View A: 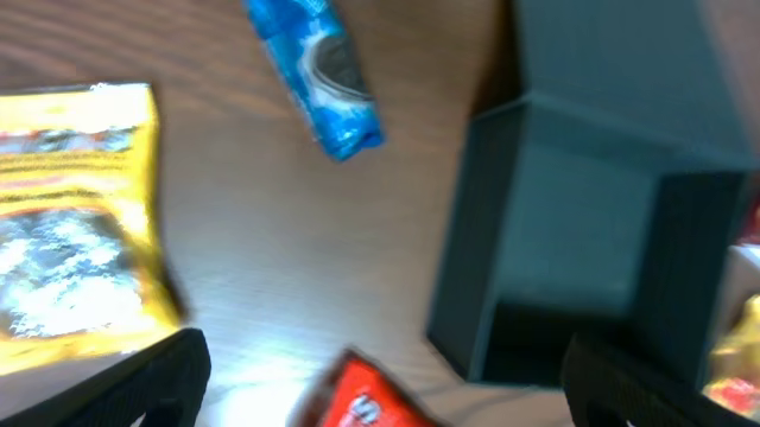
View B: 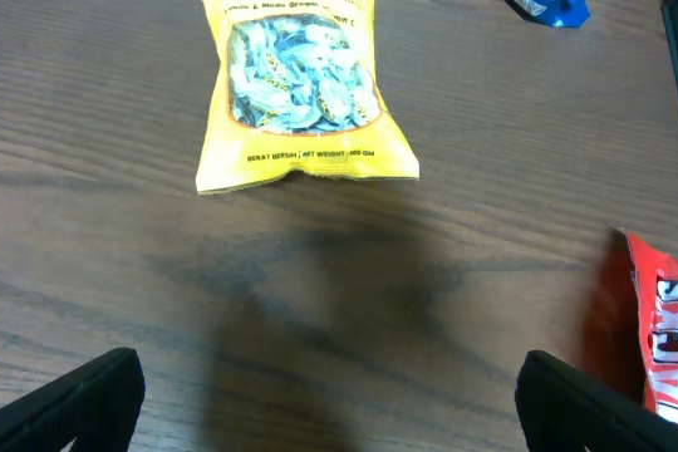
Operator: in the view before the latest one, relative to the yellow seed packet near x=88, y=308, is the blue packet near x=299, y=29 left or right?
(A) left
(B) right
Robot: B
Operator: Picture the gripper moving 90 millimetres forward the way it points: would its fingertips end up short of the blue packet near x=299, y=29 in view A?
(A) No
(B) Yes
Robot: B
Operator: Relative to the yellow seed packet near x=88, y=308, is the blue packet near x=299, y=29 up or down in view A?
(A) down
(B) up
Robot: B
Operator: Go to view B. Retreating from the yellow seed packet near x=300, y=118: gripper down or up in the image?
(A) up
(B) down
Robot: B
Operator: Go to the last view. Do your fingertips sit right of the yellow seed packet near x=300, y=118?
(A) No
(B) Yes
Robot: B
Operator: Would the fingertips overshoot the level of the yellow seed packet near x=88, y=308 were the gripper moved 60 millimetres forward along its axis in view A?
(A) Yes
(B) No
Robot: B
